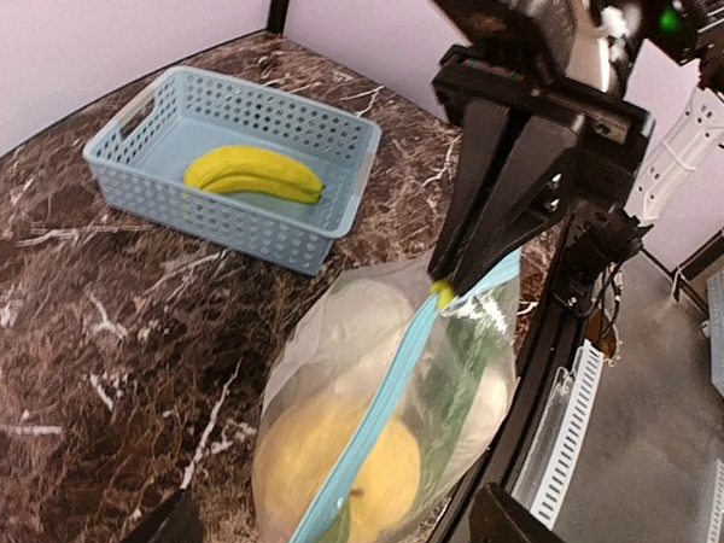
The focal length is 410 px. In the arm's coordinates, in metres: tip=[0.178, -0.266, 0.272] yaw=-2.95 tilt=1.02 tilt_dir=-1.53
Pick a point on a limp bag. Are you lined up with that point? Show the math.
Limp bag: pixel (390, 391)
Going straight down, the gripper lands at: (308, 516)
Offset right in the picture ≈ 0.026 m
Offset up in the picture ≈ 0.043 m
Picture right, in the arm's axes = (cos(yaw), sin(yaw)) = (cos(-2.95), sin(-2.95)) = (-0.982, -0.190)
Picture up, in the arm's axes = (-sin(yaw), cos(yaw)) = (0.190, -0.982)
Move = offset right × picture right + offset up × picture up = 0.026 × (-0.982, -0.190) + 0.043 × (0.190, -0.982) = (-0.017, -0.047) m
New position = tip + move = (0.178, -0.266) + (-0.017, -0.047) = (0.161, -0.313) m
Length of the move = √((-0.017)² + (-0.047)²) = 0.050 m
Lined up (within 0.02 m)? 0.050 ≥ 0.02, so no
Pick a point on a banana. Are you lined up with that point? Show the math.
Banana: pixel (237, 168)
Going straight down, the gripper lands at: (308, 516)
Offset right in the picture ≈ -0.059 m
Offset up in the picture ≈ 0.342 m
Picture right, in the arm's axes = (cos(yaw), sin(yaw)) = (cos(-2.95), sin(-2.95)) = (-0.982, -0.190)
Picture up, in the arm's axes = (-sin(yaw), cos(yaw)) = (0.190, -0.982)
Move = offset right × picture right + offset up × picture up = -0.059 × (-0.982, -0.190) + 0.342 × (0.190, -0.982) = (0.123, -0.325) m
New position = tip + move = (0.178, -0.266) + (0.123, -0.325) = (0.301, -0.591) m
Length of the move = √(0.123² + (-0.325)²) = 0.347 m
Lined up (within 0.02 m)? 0.347 ≥ 0.02, so no
